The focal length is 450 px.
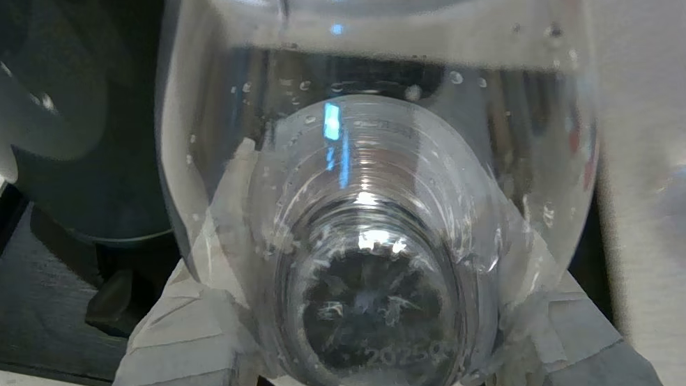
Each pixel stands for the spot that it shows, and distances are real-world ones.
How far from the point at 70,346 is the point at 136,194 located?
0.097 metres

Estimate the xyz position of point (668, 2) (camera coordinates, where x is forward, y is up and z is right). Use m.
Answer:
(0.375, 0.153, 0.261)

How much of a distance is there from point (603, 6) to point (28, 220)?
0.450 metres

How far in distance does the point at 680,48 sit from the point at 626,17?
0.150ft

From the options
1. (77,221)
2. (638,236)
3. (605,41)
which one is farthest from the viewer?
(605,41)

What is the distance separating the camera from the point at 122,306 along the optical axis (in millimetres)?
213

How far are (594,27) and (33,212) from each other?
42.4 centimetres

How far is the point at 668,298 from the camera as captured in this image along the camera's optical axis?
252 millimetres

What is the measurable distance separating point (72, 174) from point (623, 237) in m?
0.293

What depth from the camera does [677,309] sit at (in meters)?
0.249

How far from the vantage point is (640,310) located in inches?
9.79

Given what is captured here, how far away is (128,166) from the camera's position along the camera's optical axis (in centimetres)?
19.1

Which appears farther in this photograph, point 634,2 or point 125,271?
point 634,2

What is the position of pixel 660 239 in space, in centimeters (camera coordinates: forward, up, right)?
(27.0, -2.7, 18.5)

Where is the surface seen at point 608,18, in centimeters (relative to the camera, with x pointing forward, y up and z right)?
(36.6, 13.8, 21.0)

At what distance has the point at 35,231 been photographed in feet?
0.866

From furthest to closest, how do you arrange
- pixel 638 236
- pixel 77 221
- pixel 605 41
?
pixel 605 41
pixel 638 236
pixel 77 221

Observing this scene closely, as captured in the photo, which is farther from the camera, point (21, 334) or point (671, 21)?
point (671, 21)

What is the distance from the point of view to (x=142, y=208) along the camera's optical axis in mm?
220

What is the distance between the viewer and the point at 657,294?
253 millimetres

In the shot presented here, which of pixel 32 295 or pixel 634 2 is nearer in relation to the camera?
pixel 32 295

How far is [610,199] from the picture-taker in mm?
284
